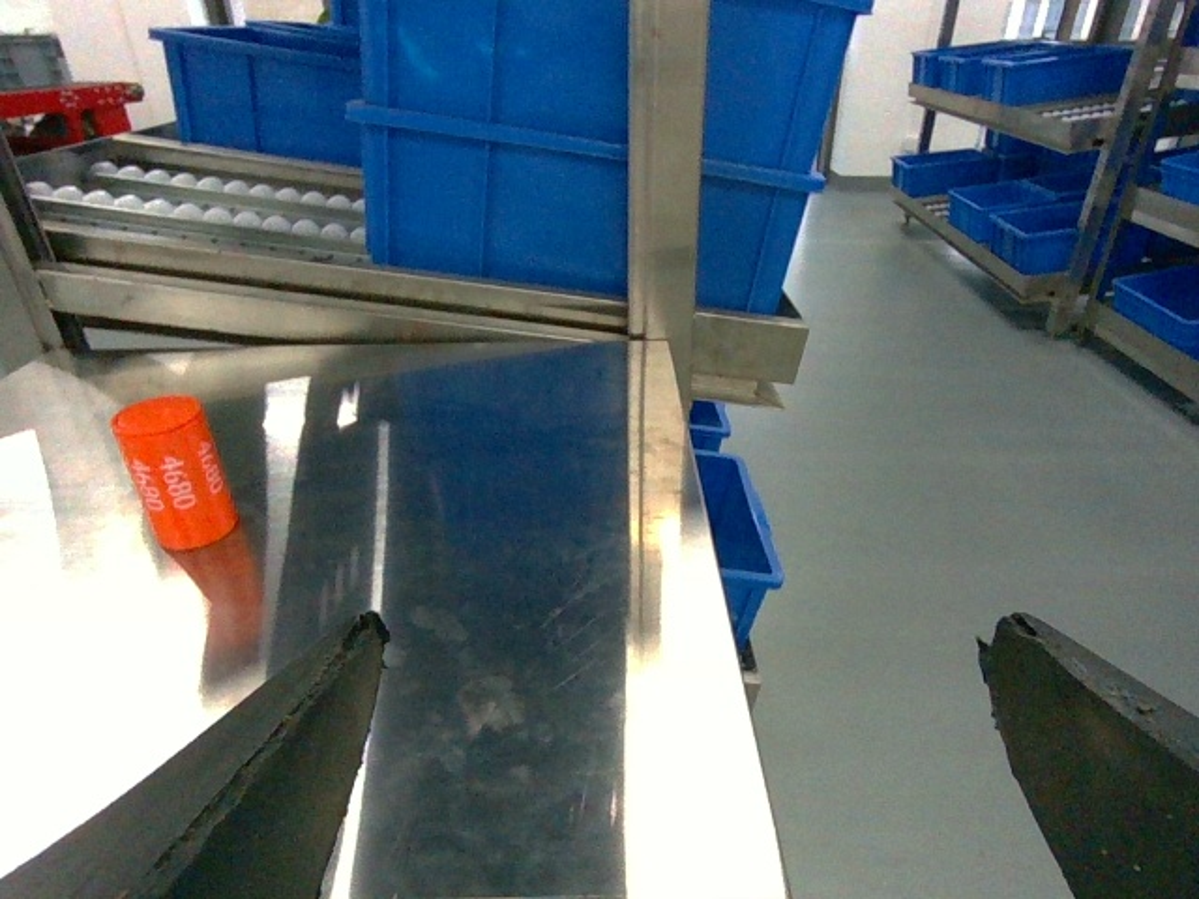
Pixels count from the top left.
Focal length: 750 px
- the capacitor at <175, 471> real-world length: 9.4cm
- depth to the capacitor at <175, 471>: 43.2cm
